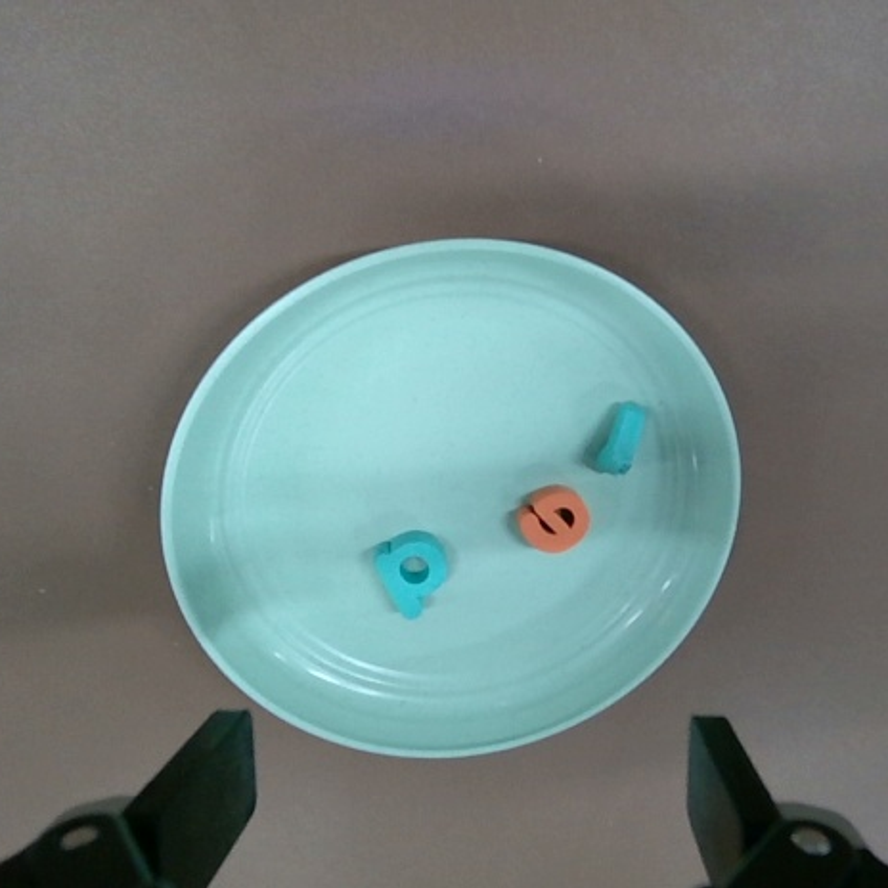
Q: Looking at the picture, what's the actual width of the blue plate? Answer in centimeters. Round it.
A: Around 20 cm
